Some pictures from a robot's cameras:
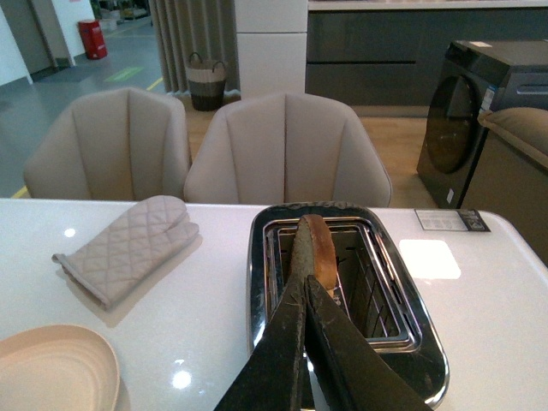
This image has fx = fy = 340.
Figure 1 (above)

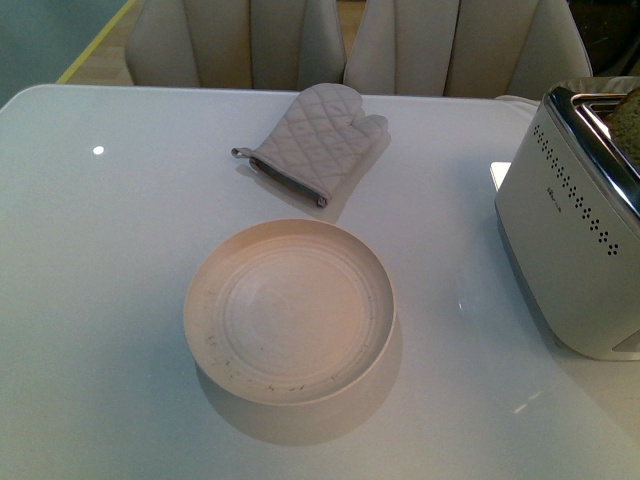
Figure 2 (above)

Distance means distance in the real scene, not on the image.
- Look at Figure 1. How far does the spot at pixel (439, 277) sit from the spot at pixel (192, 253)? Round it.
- My estimate is 0.43 m.
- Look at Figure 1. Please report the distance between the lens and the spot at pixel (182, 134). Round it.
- 0.86 m from the camera.
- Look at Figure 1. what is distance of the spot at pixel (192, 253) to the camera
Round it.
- Somewhere near 0.62 m.
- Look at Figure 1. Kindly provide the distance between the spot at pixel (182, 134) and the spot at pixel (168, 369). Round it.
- Looks like 0.59 m.
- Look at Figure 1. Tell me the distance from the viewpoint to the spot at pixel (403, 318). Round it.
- It's roughly 0.28 m from the lens.
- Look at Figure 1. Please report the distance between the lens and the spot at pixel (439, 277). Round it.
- Estimated at 0.58 m.
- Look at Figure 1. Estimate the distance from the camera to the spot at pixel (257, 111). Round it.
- It's about 0.84 m away.
